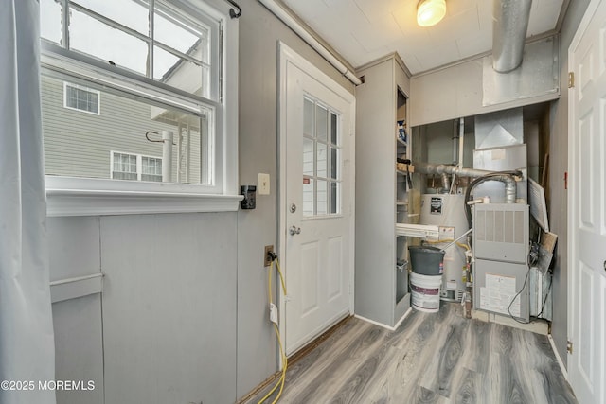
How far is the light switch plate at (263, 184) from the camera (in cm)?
149.8
